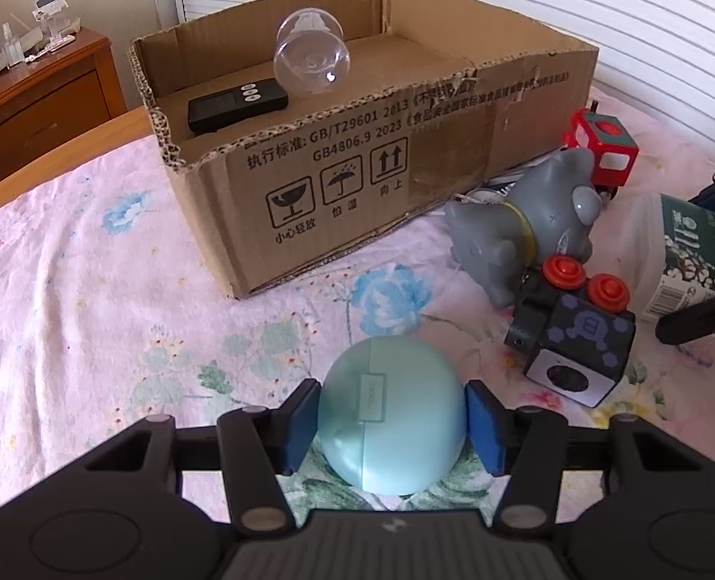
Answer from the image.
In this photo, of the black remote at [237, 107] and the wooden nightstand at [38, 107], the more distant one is the wooden nightstand.
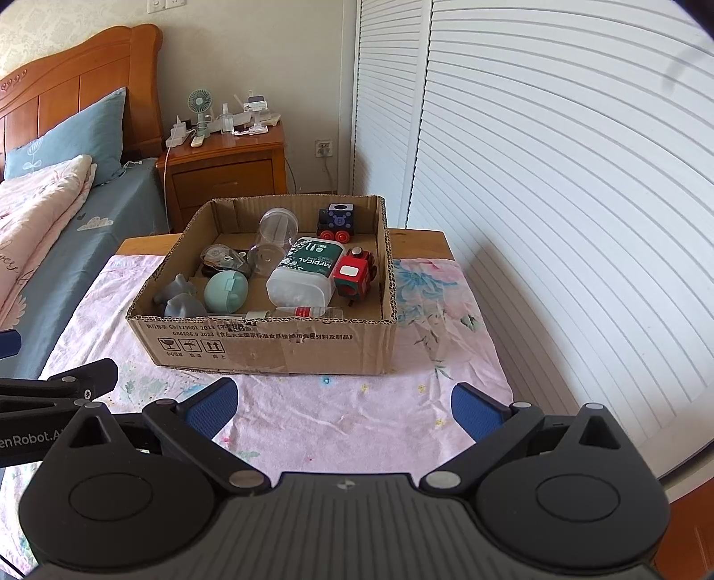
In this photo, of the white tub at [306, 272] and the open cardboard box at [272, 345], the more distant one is the white tub.
